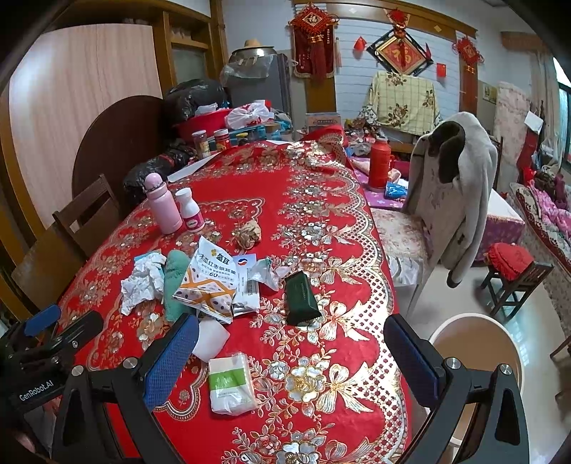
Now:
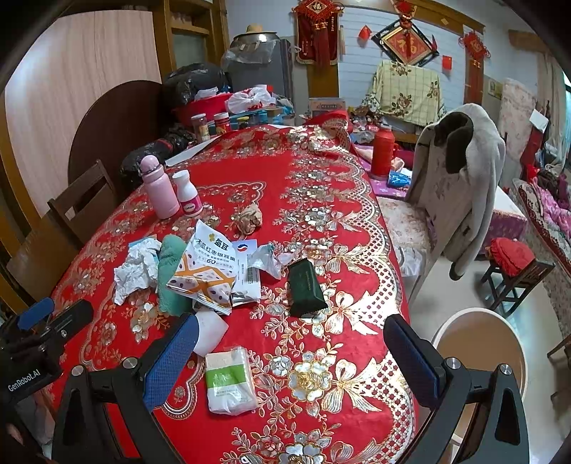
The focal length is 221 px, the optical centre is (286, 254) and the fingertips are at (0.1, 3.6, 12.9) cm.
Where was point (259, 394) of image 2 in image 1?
[258, 396]
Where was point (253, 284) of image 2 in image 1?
[253, 296]
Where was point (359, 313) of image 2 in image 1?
[351, 321]
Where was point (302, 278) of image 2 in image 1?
[298, 290]
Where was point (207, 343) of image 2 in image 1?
[210, 349]
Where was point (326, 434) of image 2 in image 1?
[320, 433]
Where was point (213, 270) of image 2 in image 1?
[215, 282]
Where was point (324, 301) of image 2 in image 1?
[319, 310]
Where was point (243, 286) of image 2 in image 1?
[243, 297]
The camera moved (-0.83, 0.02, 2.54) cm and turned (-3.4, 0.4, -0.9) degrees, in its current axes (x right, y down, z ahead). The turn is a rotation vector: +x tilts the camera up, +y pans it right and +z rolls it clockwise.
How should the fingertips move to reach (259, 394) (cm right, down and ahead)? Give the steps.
In image 1: (258, 396)
Lens distortion: too large to triangulate
Depth: about 22.0 cm
Right of the camera: about -3.2 cm
Down from the camera: about 16.5 cm
Offset = (right, down, depth) - fingertips = (-3.2, 16.5, 22.0) - (0.1, 3.6, 12.9) = (-3.3, 12.9, 9.1) cm
Between the fingers? no
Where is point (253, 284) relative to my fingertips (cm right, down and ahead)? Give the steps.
In image 1: (253, 296)
Lens distortion: small
Without the rotation = (253, 296) rotated by (3.4, -0.4, 0.9) degrees = (251, 282)
Disparity in x = 251 - 253 = -2 px, too small to triangulate
Depth: about 31.5 cm
Right of the camera: about -4.8 cm
Down from the camera: about 4.4 cm
Offset = (right, down, depth) - fingertips = (-4.8, 4.4, 31.5) - (0.1, 3.6, 12.9) = (-4.9, 0.8, 18.6) cm
Between the fingers? no
